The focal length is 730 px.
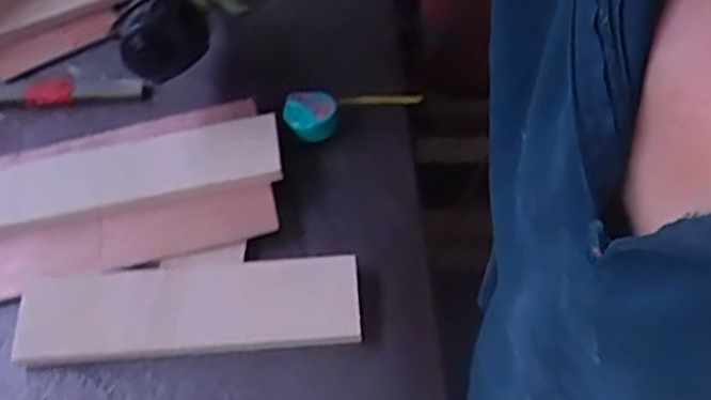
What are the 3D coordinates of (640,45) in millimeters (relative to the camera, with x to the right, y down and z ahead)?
(100, -54, 257)

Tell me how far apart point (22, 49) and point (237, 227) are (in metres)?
0.605

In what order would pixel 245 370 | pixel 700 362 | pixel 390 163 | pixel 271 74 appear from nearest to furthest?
1. pixel 700 362
2. pixel 245 370
3. pixel 390 163
4. pixel 271 74

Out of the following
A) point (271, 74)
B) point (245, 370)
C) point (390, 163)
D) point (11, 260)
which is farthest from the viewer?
point (271, 74)

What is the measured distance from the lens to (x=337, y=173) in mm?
901

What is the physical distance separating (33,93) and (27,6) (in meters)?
0.181

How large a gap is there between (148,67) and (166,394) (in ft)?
1.254

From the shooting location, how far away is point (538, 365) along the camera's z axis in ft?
1.167

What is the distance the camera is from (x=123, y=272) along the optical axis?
799mm

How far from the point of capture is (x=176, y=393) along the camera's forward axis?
2.389 feet

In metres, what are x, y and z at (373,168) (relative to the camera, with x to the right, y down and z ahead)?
(0.022, -0.040, 0.915)

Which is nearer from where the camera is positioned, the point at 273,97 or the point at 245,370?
the point at 245,370

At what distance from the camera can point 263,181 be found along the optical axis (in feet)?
2.873

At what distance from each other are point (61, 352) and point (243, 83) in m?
0.582

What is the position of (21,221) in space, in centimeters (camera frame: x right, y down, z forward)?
(-39.7, 2.6, 86.7)

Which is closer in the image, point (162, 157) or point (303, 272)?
point (303, 272)

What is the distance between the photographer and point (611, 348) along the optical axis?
0.276 meters

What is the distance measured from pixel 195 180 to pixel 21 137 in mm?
286

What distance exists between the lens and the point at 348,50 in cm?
144.1

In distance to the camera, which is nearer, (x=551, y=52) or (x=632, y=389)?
(x=632, y=389)

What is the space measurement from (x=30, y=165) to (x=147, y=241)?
0.767 feet

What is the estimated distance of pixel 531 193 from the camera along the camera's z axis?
0.348 metres

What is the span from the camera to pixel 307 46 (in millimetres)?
1322
